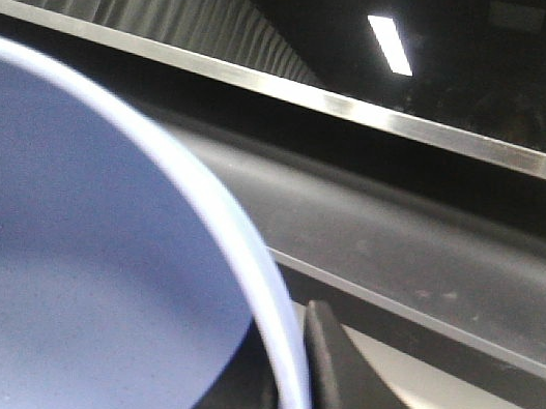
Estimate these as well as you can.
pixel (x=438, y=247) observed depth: 347 mm
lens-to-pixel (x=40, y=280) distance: 162 mm
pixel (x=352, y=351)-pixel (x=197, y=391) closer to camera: pixel (x=352, y=351)
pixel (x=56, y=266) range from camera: 162 mm
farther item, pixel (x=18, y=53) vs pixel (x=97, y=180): pixel (x=97, y=180)
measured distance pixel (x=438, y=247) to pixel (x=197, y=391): 238 mm
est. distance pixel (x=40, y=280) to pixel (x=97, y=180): 42 mm
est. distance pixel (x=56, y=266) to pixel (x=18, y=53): 81 mm
